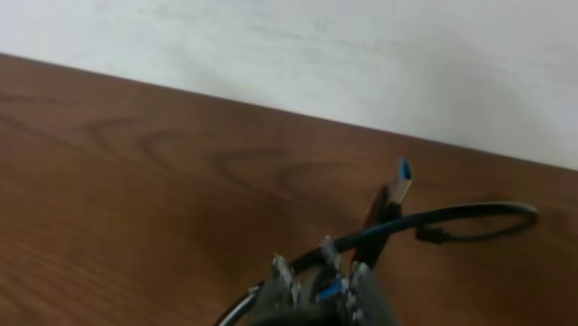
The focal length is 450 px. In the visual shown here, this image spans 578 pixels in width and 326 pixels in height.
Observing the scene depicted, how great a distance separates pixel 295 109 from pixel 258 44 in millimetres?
117

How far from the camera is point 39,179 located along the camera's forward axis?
613 mm

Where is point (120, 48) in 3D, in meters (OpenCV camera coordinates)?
(-0.245, -0.166, 0.655)

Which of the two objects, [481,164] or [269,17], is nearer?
[269,17]

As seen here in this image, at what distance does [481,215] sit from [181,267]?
360 millimetres

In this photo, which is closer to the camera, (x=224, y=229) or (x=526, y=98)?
(x=526, y=98)

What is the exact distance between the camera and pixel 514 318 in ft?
1.507

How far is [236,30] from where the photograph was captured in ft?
1.802

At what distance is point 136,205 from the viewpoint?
57.8 cm

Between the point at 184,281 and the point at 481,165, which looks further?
the point at 481,165

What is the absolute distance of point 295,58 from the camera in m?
0.553

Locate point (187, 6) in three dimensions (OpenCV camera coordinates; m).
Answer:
(-0.123, -0.191, 0.542)

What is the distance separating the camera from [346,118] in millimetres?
617

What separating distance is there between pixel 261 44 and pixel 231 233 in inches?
9.21

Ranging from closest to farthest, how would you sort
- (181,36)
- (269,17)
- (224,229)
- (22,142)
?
(269,17)
(224,229)
(181,36)
(22,142)

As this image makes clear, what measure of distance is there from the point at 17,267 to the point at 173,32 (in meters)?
0.343

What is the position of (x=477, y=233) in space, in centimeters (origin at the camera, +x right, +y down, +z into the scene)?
(22.2, 8.2, 51.6)

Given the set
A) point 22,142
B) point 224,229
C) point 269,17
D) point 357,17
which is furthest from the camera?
point 22,142

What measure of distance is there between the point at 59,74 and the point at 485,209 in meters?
0.669

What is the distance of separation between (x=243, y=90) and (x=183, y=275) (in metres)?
0.268

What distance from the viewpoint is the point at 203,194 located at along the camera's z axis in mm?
579

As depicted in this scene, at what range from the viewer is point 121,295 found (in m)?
0.512

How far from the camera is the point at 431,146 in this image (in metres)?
0.591
